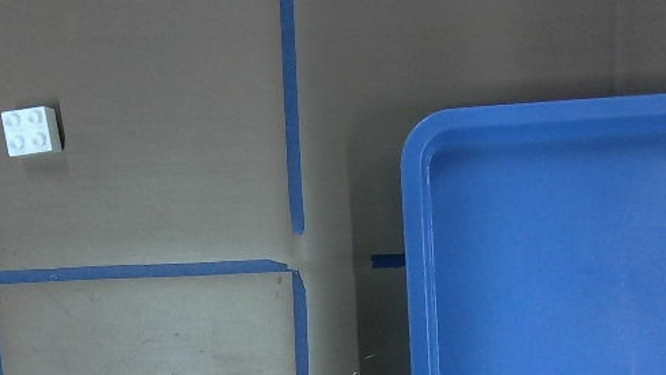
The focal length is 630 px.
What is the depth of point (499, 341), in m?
0.487
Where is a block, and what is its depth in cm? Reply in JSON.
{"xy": [30, 128], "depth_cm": 46.0}
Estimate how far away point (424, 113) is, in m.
0.467
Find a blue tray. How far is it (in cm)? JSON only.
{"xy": [574, 227], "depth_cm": 47.5}
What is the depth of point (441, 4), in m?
0.457
